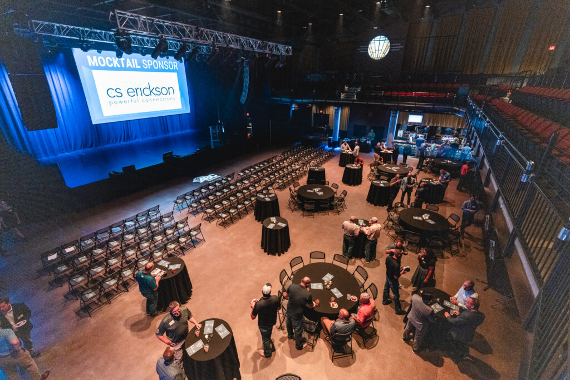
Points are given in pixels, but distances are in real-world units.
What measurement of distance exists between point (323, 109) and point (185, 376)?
2222 cm

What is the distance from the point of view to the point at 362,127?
2158cm

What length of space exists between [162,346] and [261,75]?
22125 mm

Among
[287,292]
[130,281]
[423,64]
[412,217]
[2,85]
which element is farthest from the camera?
[423,64]

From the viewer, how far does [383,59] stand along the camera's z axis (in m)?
20.3

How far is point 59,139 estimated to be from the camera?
14453 millimetres

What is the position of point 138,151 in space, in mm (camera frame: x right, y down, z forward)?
(-9794, -2602, 16078)

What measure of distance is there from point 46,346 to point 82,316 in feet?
2.24

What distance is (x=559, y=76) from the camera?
10.4 metres

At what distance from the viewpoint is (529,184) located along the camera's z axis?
448 cm

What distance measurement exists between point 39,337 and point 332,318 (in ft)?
19.1

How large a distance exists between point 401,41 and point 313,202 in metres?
18.0

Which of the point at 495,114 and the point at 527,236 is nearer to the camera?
the point at 527,236

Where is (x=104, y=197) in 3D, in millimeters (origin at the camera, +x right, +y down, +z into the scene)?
(-7683, 332, 10273)

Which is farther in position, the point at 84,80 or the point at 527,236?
the point at 84,80

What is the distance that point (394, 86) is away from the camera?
19.2 m

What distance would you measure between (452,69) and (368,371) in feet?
70.3

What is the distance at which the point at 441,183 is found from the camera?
33.4 feet

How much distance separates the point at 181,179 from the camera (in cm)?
1325

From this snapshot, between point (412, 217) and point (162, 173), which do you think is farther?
point (162, 173)

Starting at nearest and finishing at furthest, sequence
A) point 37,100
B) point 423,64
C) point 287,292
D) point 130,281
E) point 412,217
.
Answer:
point 287,292, point 130,281, point 412,217, point 37,100, point 423,64

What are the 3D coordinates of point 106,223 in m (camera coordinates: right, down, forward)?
(-6.54, 1.24, 8.83)

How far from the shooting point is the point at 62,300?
18.5 feet
